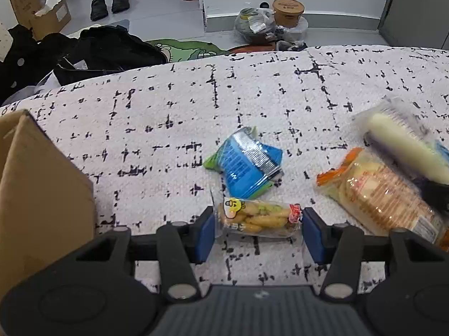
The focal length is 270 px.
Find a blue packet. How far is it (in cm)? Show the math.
Location: (250, 165)
Edge pixels: (227, 185), (265, 144)
Size in the image = sqrt((265 - 227)^2 + (185 - 144)^2) = 56 px
Real size ≈ 3.7 cm
Distance from the camera = focal length * real size / size in the image = 270 * 3.7 / 56 = 17.8 cm
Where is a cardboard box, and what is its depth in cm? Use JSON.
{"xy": [41, 197], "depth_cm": 9.4}
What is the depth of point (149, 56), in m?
0.849
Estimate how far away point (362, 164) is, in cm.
17.2
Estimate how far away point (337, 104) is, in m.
0.232
